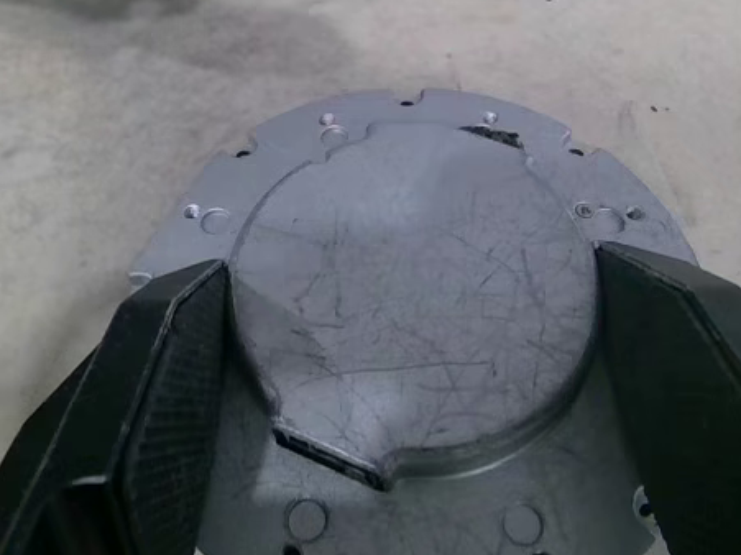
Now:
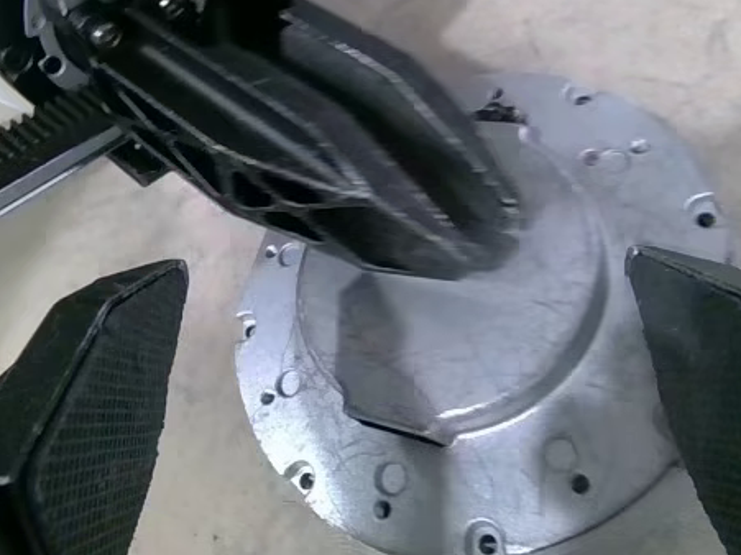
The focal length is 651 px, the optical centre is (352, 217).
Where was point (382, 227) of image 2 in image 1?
moved
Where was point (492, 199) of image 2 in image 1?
moved
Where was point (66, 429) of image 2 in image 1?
on the gripper
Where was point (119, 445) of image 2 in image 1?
on the gripper
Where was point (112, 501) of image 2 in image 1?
on the gripper
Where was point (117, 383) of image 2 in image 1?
on the gripper
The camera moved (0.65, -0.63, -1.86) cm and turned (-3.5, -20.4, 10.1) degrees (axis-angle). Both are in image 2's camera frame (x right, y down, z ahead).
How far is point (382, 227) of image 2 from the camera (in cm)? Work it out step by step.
In image 1: it moved, so can't triangulate
Estimated depth ≈ 10.1 cm
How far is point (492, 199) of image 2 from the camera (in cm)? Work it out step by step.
In image 1: it moved, so can't triangulate
Estimated depth ≈ 10.6 cm
